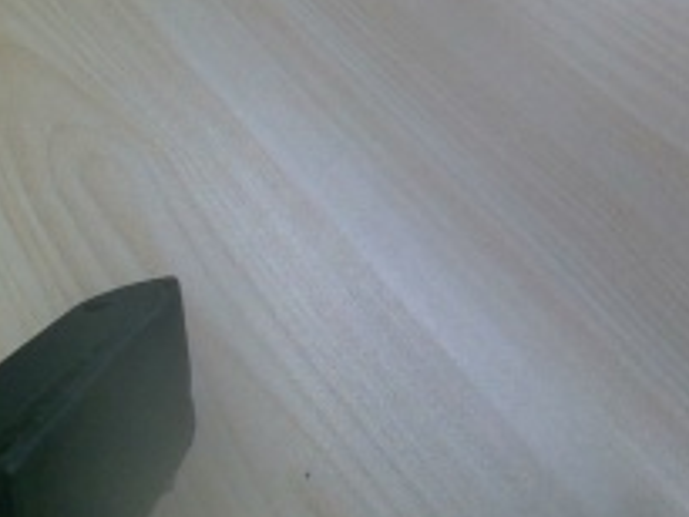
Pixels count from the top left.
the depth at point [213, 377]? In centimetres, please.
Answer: Roughly 15.5 centimetres.
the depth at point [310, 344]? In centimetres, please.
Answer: Roughly 15.6 centimetres.
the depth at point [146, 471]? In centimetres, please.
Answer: Roughly 8.8 centimetres.
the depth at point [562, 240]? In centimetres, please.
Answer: Roughly 16.2 centimetres.
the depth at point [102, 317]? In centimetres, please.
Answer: Roughly 8.9 centimetres.
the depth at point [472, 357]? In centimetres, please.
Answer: Roughly 15.0 centimetres.
